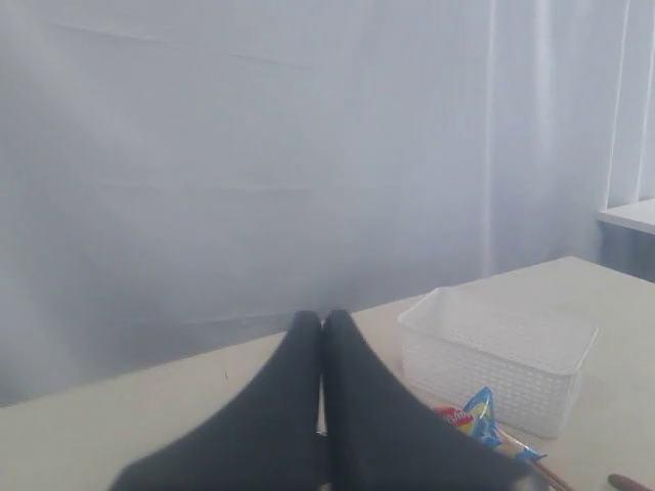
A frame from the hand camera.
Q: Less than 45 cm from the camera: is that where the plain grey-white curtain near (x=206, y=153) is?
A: No
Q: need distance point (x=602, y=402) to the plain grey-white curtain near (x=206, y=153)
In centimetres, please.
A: 67.8 cm
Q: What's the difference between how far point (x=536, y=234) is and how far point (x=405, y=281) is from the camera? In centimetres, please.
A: 22.7 cm
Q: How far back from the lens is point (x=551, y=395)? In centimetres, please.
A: 54.6 cm
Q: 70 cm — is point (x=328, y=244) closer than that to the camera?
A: No
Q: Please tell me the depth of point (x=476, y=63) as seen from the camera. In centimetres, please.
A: 109.4 cm
